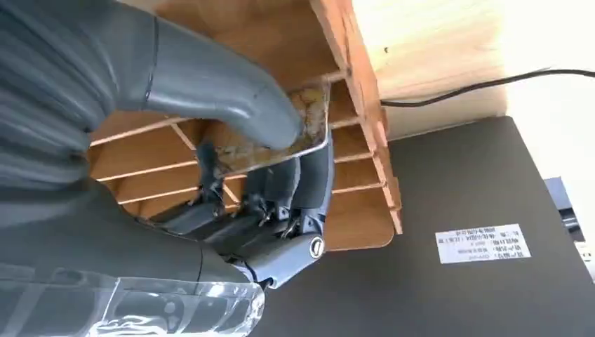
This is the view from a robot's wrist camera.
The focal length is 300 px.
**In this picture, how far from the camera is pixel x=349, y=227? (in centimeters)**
It's 28.0 cm away.

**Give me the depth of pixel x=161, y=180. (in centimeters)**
That's 25.6 cm.

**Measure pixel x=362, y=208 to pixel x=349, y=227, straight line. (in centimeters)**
About 2.2 cm apart.

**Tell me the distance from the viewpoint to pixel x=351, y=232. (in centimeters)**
It's 27.7 cm away.

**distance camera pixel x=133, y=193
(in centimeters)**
Around 26.1 cm.

